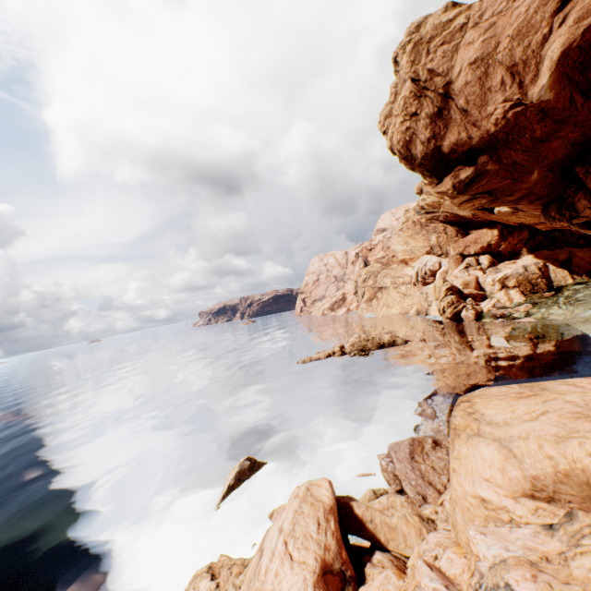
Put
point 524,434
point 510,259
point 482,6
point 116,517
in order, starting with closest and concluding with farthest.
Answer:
point 524,434 → point 116,517 → point 482,6 → point 510,259

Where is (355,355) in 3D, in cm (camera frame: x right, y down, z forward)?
(869, 882, 4309)

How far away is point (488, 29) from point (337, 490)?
34259 millimetres

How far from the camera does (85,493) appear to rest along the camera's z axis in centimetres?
2031

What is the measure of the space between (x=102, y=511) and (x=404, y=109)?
1620 inches

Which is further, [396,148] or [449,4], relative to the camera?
[449,4]

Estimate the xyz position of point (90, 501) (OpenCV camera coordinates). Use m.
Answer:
(-13.30, 13.42, 19.22)

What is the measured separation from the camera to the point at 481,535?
4.33 m

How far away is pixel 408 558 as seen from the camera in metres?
6.47

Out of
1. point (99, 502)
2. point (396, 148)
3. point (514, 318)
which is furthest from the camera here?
point (514, 318)

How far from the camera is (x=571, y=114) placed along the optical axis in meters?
21.7

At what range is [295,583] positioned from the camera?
5.39 meters

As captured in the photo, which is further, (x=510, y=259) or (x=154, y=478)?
(x=510, y=259)

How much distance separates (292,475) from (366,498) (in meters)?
5.04

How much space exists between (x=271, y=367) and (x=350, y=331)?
24694 mm

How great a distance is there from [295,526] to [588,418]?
5.59 meters

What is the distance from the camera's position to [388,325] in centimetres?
6419

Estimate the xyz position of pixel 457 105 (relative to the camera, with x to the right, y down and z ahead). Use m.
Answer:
(14.14, -16.56, 25.78)

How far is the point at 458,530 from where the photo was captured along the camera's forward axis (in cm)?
538

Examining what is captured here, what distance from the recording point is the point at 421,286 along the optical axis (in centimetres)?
7531

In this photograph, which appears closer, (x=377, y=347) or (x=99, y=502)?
(x=99, y=502)

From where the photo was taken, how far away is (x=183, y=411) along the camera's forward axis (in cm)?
3369

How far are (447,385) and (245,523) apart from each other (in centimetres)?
2033
